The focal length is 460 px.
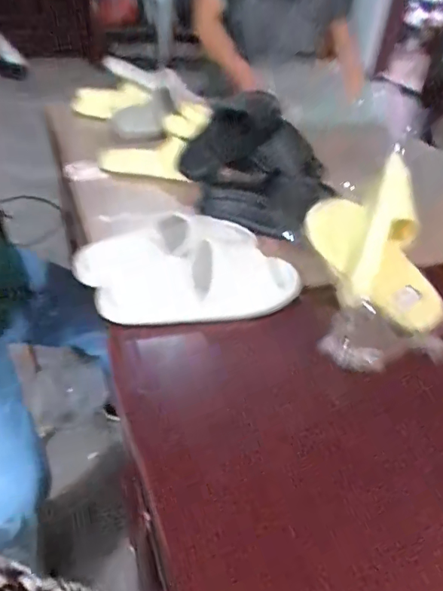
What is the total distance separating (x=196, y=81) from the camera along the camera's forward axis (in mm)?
1964

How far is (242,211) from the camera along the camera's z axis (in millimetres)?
826

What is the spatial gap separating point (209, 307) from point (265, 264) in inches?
4.47

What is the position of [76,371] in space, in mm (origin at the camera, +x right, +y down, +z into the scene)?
(-461, 241, 1453)

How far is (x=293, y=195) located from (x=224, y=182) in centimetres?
14.2

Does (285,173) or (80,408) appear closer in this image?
(285,173)

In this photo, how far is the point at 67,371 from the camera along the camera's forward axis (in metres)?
1.46

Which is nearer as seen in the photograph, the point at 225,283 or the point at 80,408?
the point at 225,283

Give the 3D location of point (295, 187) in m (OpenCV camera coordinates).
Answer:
(0.146, -0.212, 0.899)

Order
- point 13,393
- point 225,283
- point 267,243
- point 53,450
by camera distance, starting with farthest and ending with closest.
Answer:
point 53,450, point 13,393, point 267,243, point 225,283

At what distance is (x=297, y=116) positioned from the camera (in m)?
1.60

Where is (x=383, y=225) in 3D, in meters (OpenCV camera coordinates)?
(0.212, -0.092, 0.600)

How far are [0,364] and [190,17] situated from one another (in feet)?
4.60

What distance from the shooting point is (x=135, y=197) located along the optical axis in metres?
1.04

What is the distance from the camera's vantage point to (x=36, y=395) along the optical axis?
57.80 inches

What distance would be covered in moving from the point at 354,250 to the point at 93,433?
42.04 inches

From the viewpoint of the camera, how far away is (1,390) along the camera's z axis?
891 millimetres

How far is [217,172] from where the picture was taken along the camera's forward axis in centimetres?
94.8

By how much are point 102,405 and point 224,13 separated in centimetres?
135.7

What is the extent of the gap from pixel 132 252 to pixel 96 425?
33.11 inches

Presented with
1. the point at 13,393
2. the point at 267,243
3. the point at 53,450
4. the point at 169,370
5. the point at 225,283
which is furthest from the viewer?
the point at 53,450

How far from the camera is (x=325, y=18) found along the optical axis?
159.6 cm

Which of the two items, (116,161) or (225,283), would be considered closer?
(225,283)
